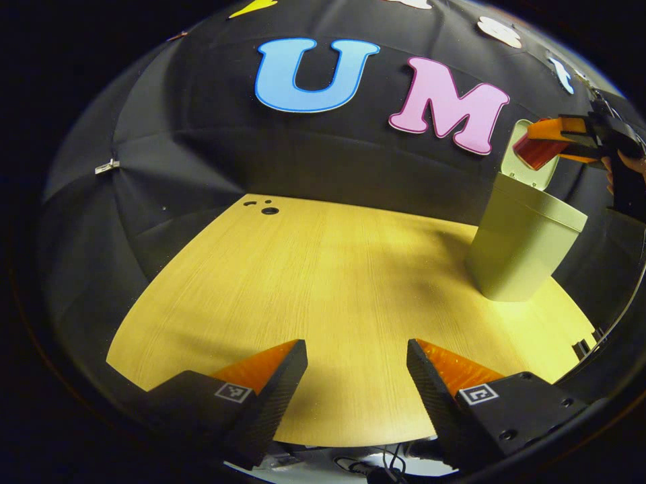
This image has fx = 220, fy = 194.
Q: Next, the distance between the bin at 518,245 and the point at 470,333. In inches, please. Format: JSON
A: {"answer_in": 8}
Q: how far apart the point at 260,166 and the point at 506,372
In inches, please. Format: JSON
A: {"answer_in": 33}
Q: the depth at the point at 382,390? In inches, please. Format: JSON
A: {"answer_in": 8}
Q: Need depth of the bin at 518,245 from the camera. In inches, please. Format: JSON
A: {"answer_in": 11}
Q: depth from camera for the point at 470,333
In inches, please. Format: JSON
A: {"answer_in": 11}
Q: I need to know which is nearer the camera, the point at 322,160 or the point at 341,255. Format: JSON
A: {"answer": "point at 341,255"}
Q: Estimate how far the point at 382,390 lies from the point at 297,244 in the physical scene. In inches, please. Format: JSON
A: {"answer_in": 15}
